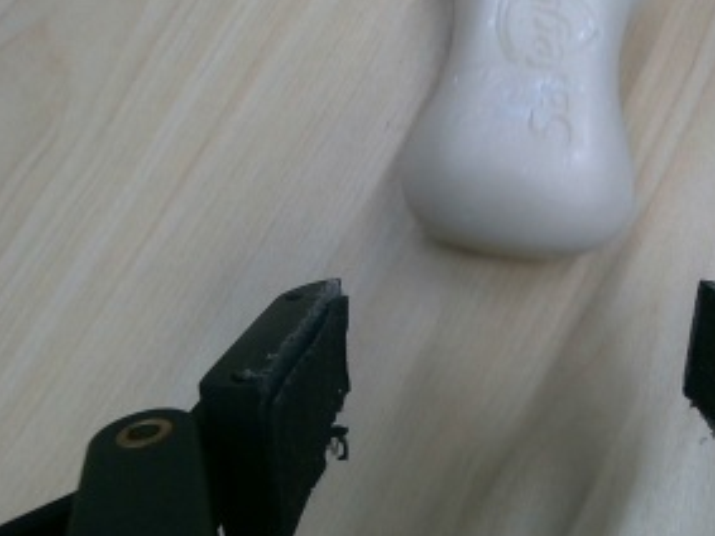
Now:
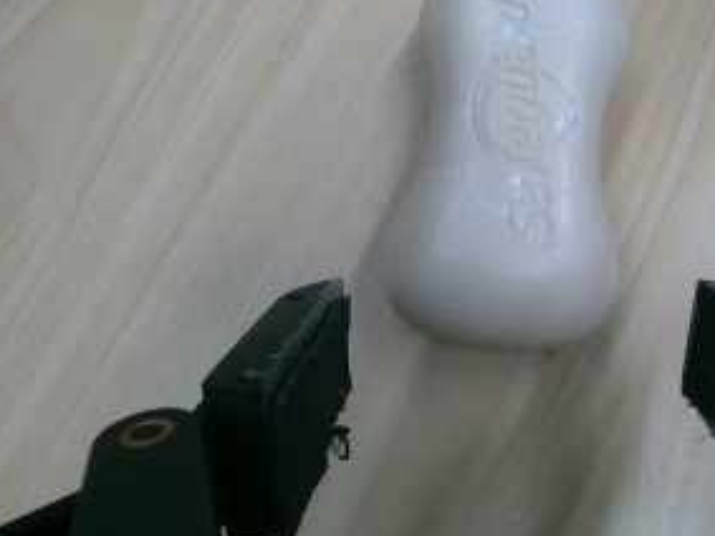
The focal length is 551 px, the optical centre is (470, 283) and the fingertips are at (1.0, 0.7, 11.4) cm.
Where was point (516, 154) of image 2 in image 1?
[537, 61]
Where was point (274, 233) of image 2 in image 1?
[297, 152]
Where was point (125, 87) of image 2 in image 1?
[157, 10]
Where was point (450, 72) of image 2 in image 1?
out of view
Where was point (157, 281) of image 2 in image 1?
[184, 194]
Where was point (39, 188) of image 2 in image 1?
[72, 103]
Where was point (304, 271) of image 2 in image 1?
[326, 185]
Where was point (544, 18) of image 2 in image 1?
out of view
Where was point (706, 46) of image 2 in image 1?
out of view
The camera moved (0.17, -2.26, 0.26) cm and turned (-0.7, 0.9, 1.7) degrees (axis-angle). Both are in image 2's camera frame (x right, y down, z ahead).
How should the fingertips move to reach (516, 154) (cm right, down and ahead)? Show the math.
Same point in image 1: (537, 61)
Lens distortion: small
Corrected for the turn = (537, 61) rotated by (0.7, -0.9, -1.7) degrees = (522, 52)
Shift in y = 52 − 154 = -102 px
Pixels from centre = 52 − 283 = -231 px
Depth = (focal length × move down − pixels from centre × move ahead) / shift = (551 × (-2.26) − (-231) × 0.26) / (-102) = (-1245.26 − (-60.06)) / (-102) = -1185.2 / (-102) = 11.6 cm
Right of the camera = (x − centre x) × depth / focal length = (516 − 470) × 11.6 / 551 = 1.0 cm
Down from the camera = (y − centre y) × depth / focal length = (154 − 283) × 11.6 / 551 = -2.7 cm
Offset = (right, down, depth) − fingertips = (1.0, -2.7, 11.6) − (1.0, 0.7, 11.4) = (0.0, -3.4, 0.2) cm
If I closed now, would that point be between the fingertips? no
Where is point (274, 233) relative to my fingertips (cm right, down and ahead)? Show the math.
Same point in image 1: (297, 152)
Lens distortion: small
Corrected for the turn = (297, 152) rotated by (0.7, -0.9, -1.7) degrees = (283, 150)
Shift in y = 150 − 233 = -83 px
Pixels from centre = 150 − 283 = -133 px
Depth = (focal length × move down − pixels from centre × move ahead) / shift = (551 × (-2.26) − (-133) × 0.26) / (-83) = (-1245.26 − (-34.58)) / (-83) = -1210.68 / (-83) = 14.6 cm
Right of the camera = (x − centre x) × depth / focal length = (274 − 470) × 14.6 / 551 = -5.2 cm
Down from the camera = (y − centre y) × depth / focal length = (233 − 283) × 14.6 / 551 = -1.3 cm
Offset = (right, down, depth) − fingertips = (-5.2, -1.3, 14.6) − (1.0, 0.7, 11.4) = (-6.2, -2.0, 3.2) cm
If I closed now, would that point be between the fingertips? no
